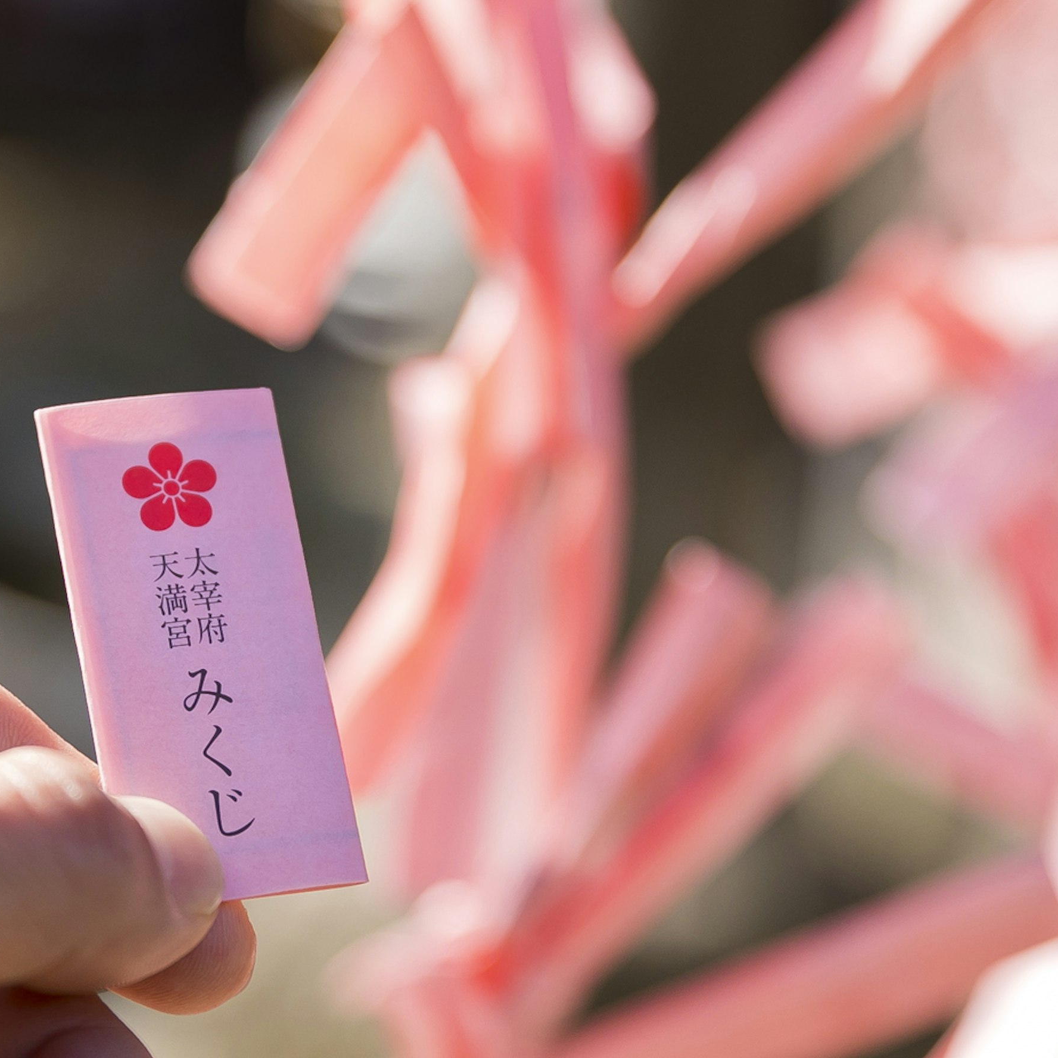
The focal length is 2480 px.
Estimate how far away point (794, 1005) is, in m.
0.43
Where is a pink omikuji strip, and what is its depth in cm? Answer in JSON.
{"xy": [786, 1008], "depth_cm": 43.0}
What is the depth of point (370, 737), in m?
0.42
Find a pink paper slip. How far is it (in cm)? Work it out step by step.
Pixel: (201, 628)
Endpoints: (127, 399), (288, 889)
Size in pixels = sqrt((288 - 127)^2 + (889 - 399)^2) = 516 px
True size ≈ 6.0 cm
Depth = focal length * true size / size in pixels = 2480 * 6.0 / 516 = 28.8 cm
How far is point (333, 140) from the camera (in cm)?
40.5
